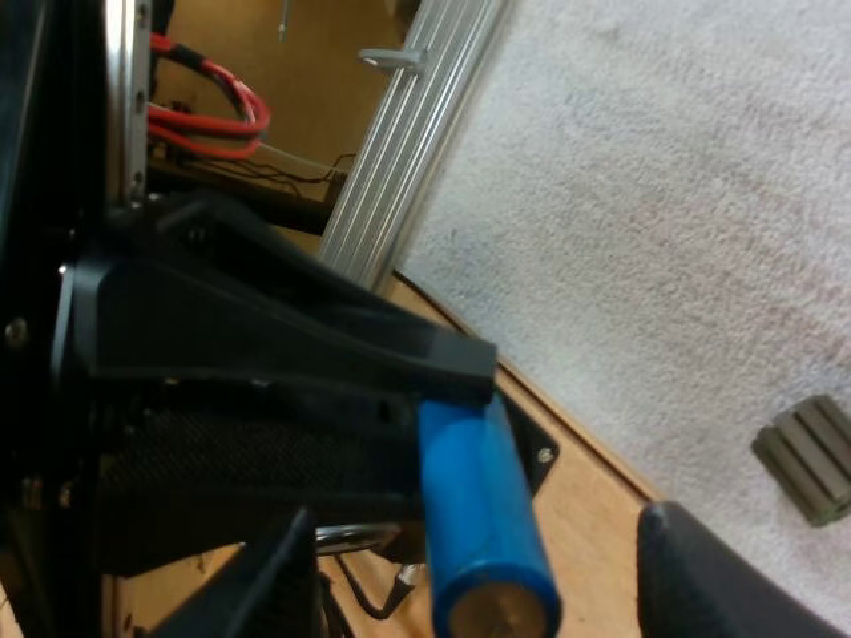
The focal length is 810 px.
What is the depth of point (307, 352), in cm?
15.3
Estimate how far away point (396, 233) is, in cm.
60.2
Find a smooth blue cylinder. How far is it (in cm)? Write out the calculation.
Pixel: (476, 499)
Endpoints: (427, 524), (533, 515)
Apparent size = √((533 − 427)² + (524 − 515)²) = 106 px
Actual size ≈ 1.8 cm
Distance from the camera = focal length × actual size ÷ apparent size = 810 × 1.8 ÷ 106 = 13.8 cm
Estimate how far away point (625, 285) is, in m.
0.450
